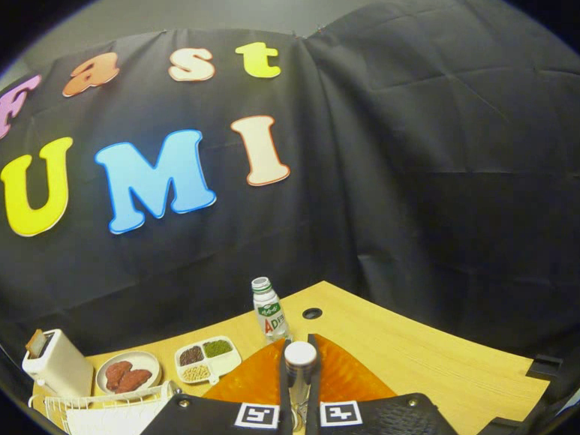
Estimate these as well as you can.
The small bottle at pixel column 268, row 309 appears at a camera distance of 17.3 inches.
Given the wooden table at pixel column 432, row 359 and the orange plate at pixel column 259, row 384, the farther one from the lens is the wooden table.
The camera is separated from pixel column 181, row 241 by 28.0 inches.
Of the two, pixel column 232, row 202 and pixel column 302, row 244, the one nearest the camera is pixel column 232, row 202.
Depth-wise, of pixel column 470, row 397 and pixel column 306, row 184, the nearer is pixel column 470, row 397.
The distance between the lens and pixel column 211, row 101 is 30.1 inches.
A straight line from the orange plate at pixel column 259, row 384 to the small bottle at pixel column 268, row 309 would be 15.0 inches long.
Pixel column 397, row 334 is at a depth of 17.4 inches.
